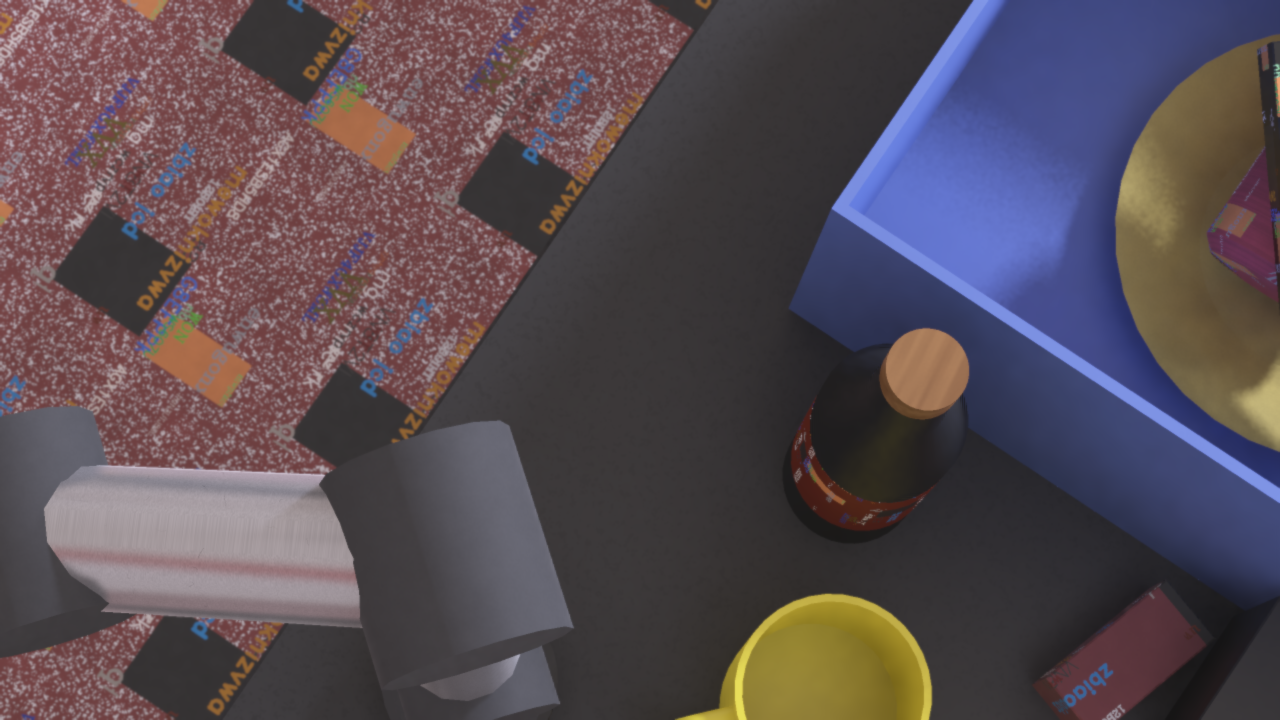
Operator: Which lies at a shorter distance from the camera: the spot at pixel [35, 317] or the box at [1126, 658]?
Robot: The box at [1126, 658].
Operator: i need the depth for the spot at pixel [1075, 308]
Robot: 120.8cm.
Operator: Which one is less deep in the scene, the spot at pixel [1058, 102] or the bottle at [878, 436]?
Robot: The bottle at [878, 436].
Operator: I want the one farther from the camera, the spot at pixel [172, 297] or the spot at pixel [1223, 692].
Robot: The spot at pixel [172, 297].
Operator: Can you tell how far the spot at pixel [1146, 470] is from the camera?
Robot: 109.1cm.
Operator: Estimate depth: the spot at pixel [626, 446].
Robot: 119.0cm.
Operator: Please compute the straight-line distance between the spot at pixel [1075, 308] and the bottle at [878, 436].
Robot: 22.3cm.
